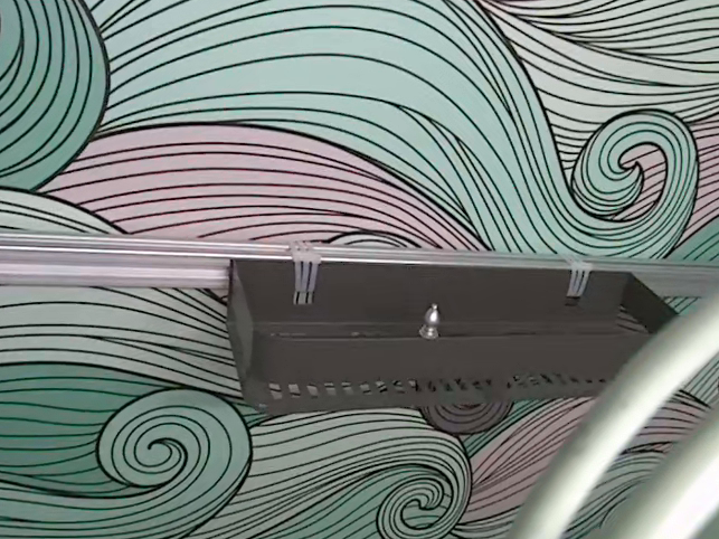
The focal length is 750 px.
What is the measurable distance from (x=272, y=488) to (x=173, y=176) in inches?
13.02

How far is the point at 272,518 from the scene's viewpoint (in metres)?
0.810

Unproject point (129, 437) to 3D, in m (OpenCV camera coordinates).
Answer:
(-0.208, 0.149, 0.727)

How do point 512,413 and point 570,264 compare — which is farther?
point 512,413

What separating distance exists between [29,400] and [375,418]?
32.1cm

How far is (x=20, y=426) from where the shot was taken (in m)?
0.692

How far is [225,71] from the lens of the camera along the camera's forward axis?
61.2 centimetres

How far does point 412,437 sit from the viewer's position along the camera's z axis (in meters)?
0.822

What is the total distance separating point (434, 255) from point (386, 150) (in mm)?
102

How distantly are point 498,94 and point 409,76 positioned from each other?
0.283 feet

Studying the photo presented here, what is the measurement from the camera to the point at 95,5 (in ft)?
1.875

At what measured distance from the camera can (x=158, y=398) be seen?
0.718 metres

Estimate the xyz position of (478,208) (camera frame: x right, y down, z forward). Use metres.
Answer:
(0.117, -0.052, 0.719)

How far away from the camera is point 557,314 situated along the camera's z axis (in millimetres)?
744

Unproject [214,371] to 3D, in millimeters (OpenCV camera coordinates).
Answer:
(-130, 92, 723)

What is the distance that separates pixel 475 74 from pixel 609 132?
158mm

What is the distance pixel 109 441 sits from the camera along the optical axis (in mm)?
723

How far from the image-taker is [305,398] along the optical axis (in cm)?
57.2

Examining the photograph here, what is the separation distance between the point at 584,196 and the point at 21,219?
49.8 centimetres
